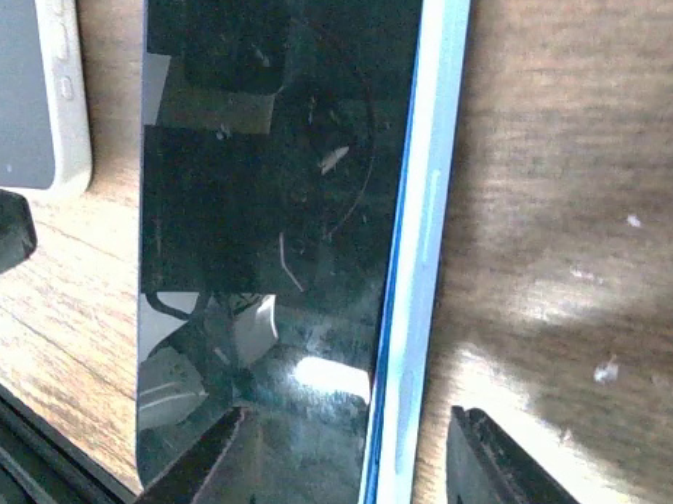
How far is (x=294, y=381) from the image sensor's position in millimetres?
122

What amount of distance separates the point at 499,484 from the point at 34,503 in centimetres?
30.5

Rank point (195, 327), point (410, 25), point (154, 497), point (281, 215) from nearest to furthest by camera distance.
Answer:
1. point (154, 497)
2. point (410, 25)
3. point (281, 215)
4. point (195, 327)

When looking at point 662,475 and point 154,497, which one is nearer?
point 154,497

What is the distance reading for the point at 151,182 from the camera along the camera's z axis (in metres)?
0.138

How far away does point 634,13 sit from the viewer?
0.082m

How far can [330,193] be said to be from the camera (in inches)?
4.22

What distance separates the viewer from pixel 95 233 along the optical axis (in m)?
0.203

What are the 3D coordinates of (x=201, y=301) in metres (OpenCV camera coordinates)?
(-0.032, 0.012, 0.136)

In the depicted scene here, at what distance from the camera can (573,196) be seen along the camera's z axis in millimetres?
93

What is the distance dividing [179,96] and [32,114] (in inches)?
3.62

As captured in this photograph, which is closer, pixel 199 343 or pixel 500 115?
pixel 500 115

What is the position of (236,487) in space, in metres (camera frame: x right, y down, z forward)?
(-0.014, 0.034, 0.083)

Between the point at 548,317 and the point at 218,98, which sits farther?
the point at 218,98

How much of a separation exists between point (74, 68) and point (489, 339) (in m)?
0.155

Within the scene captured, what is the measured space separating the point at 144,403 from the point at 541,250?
0.116 meters

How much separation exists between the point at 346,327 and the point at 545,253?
0.040 metres

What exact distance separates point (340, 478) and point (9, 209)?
0.316 ft

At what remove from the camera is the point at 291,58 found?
0.106m

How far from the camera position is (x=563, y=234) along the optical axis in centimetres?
9.5

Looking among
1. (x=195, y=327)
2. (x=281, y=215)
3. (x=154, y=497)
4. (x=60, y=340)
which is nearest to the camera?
(x=154, y=497)

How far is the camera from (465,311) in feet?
0.361

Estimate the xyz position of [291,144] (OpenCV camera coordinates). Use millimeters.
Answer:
(-9, -21, 110)
